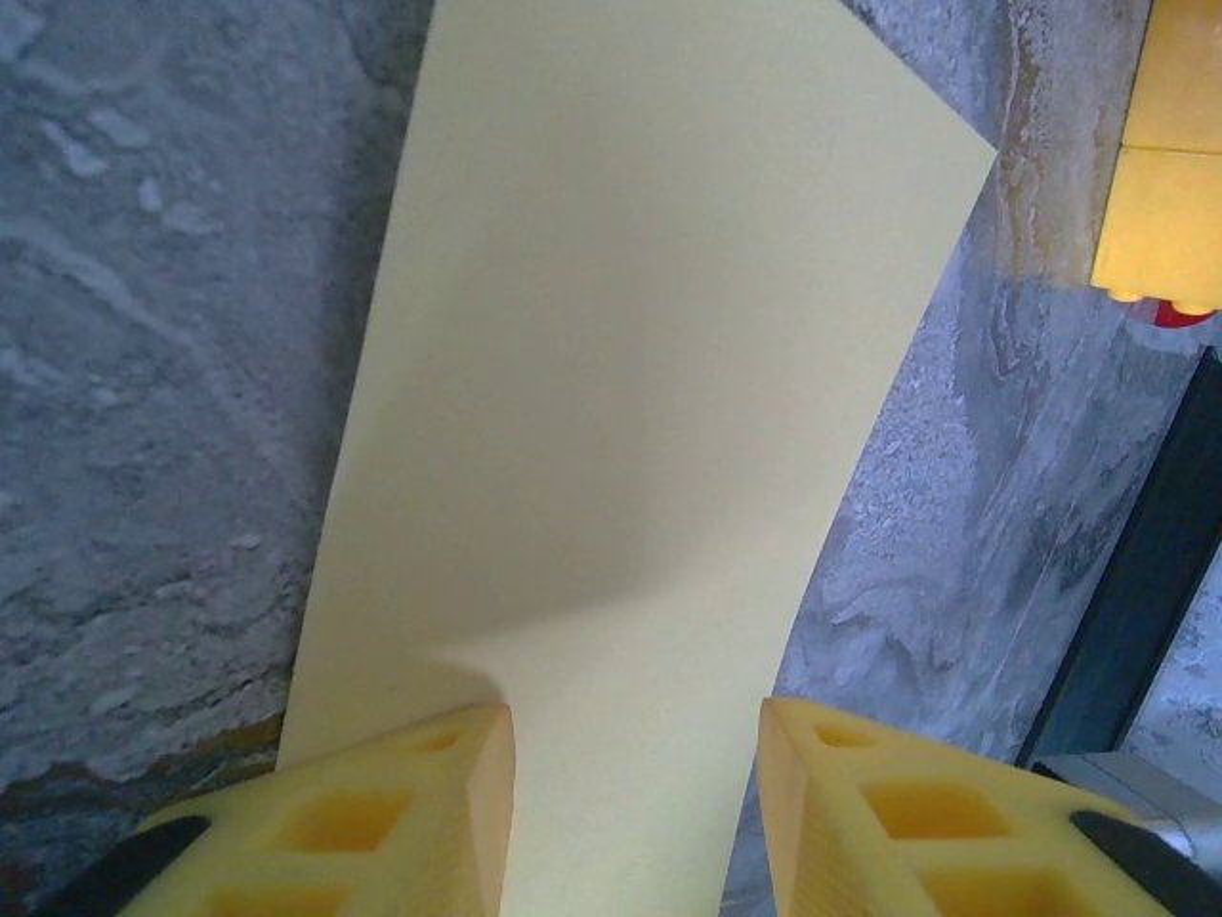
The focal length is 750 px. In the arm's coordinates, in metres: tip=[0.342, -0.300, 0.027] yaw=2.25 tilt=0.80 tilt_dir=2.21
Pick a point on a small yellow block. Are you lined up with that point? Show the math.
Small yellow block: at (1159, 239)
Where the gripper would land if it went straight down: (569, 693)
Offset right in the picture ≈ 0.187 m
Offset up in the picture ≈ 0.036 m
Picture right, in the arm's axes = (cos(yaw), sin(yaw)) = (cos(2.25), sin(2.25)) = (-0.628, 0.778)
Picture up, in the arm's axes = (-sin(yaw), cos(yaw)) = (-0.778, -0.628)
Move = offset right × picture right + offset up × picture up = 0.187 × (-0.628, 0.778) + 0.036 × (-0.778, -0.628) = (-0.145, 0.123) m
Target = tip + move = (0.342, -0.300) + (-0.145, 0.123) = (0.197, -0.177) m
Distance to move = √((-0.145)² + 0.123²) = 0.190 m
Lined up (within 0.02 m)? 0.190 ≥ 0.02, so no
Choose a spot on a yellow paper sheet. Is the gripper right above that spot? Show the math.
Yellow paper sheet: at (676, 218)
Where the gripper would land if it went straight down: (569, 693)
Offset right in the picture ≈ 0.017 m
Offset up in the picture ≈ 0.059 m
Picture right, in the arm's axes = (cos(yaw), sin(yaw)) = (cos(2.25), sin(2.25)) = (-0.628, 0.778)
Picture up, in the arm's axes = (-sin(yaw), cos(yaw)) = (-0.778, -0.628)
Move = offset right × picture right + offset up × picture up = 0.017 × (-0.628, 0.778) + 0.059 × (-0.778, -0.628) = (-0.057, -0.024) m
Target = tip + move = (0.342, -0.300) + (-0.057, -0.024) = (0.285, -0.324) m
Distance to move = √((-0.057)² + (-0.024)²) = 0.062 m
Lined up (within 0.02 m)? 0.062 ≥ 0.02, so no
